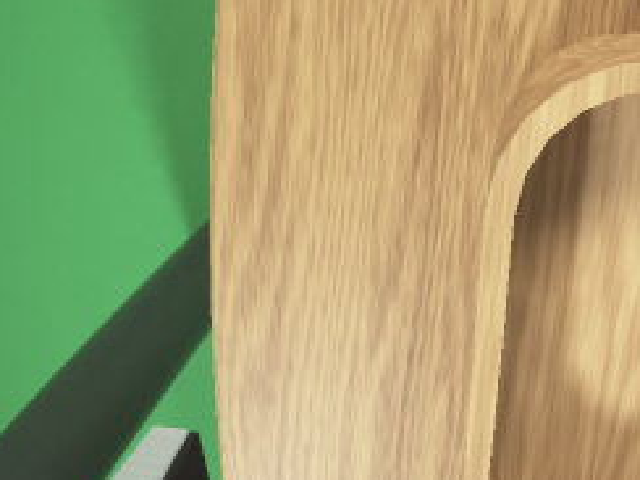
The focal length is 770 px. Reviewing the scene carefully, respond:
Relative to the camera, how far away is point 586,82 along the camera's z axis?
0.134 meters

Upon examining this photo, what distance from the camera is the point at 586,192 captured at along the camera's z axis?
18.3 centimetres

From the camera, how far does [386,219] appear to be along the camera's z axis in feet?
0.665

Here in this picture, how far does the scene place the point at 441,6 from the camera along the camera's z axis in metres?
0.178

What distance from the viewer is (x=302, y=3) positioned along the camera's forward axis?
18.6cm

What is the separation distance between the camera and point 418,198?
198 mm
